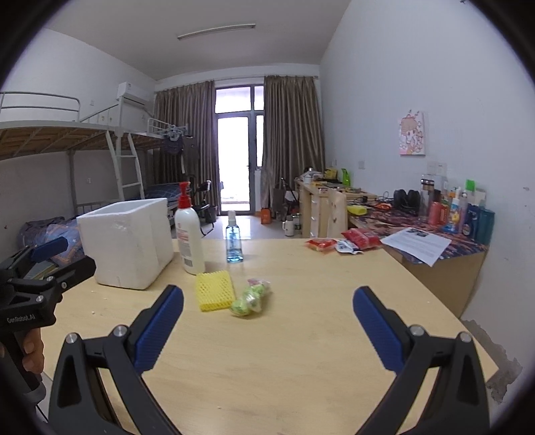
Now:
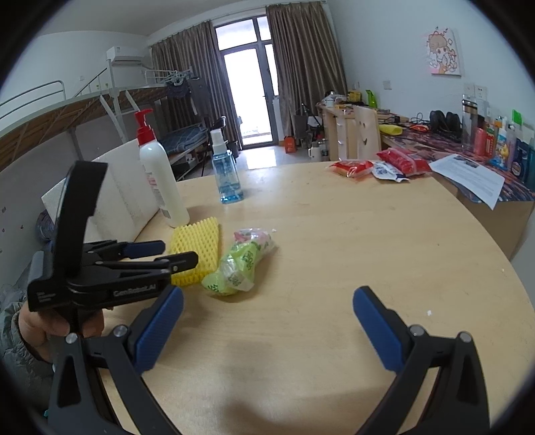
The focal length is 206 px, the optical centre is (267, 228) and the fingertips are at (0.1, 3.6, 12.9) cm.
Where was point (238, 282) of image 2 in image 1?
[255, 305]
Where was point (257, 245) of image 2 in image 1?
[264, 286]
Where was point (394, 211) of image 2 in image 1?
[349, 274]
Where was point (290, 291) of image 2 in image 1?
[283, 314]
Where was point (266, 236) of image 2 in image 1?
[268, 283]
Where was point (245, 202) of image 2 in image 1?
[245, 263]
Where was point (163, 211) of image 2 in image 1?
[185, 261]
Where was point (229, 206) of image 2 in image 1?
[233, 265]
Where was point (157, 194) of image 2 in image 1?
[184, 247]
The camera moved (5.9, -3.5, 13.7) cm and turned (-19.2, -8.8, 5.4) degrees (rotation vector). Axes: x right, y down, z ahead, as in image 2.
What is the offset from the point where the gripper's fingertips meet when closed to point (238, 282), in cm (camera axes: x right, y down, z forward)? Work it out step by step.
Same point in image 1: (255, 305)
Lens distortion: small
Without the rotation = (255, 305) rotated by (19.2, 8.8, -5.4) degrees = (290, 232)
Shift in x = 290 - 238 = 52 px
Pixels from centre = 290 - 267 = 23 px
Depth = (focal length * move right - pixels from centre * move ahead) / shift = (206 * 5.9 - 23 * 13.7) / 52 = (1215.4 - 315.1) / 52 = 900.3 / 52 = 17.3 cm
Right of the camera: about -2.6 cm
Down from the camera: about 4.7 cm
Offset = (right, down, depth) - fingertips = (-2.6, 4.7, 17.3) - (0.1, 3.6, 12.9) = (-2.7, 1.1, 4.4) cm
Is that point where the fingertips would close? no
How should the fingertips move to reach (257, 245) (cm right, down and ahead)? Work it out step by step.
Same point in image 1: (264, 286)
Lens distortion: small
Without the rotation = (264, 286) rotated by (19.2, 8.8, -5.4) degrees = (298, 214)
Shift in x = 298 - 257 = 41 px
Pixels from centre = 298 - 267 = 31 px
Depth = (focal length * move right - pixels from centre * move ahead) / shift = (206 * 5.9 - 31 * 13.7) / 41 = (1215.4 - 424.7) / 41 = 790.7 / 41 = 19.3 cm
Right of the camera = (x - centre x) * depth / focal length = (257 - 267) * 19.3 / 206 = -0.9 cm
Down from the camera = (y - centre y) * depth / focal length = (245 - 228) * 19.3 / 206 = 1.6 cm
Offset = (right, down, depth) - fingertips = (-0.9, 1.6, 19.3) - (0.1, 3.6, 12.9) = (-1.0, -2.0, 6.4) cm
Is that point where the fingertips would close? no
